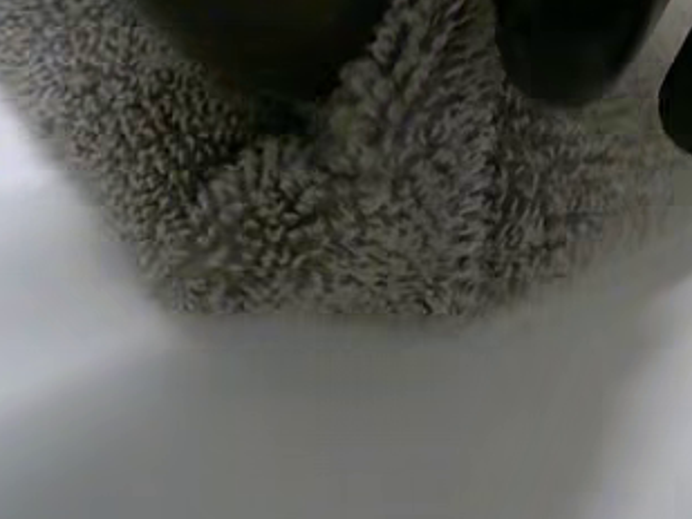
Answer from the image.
How far away does pixel (x=637, y=502) sit from the point where this was shot? Answer: 18.3 centimetres
What depth would a depth sensor at the camera report for pixel (x=677, y=406)? Answer: 20.2 centimetres
How much is the distance from pixel (x=193, y=477) to pixel (x=677, y=406)? Answer: 11.1 centimetres
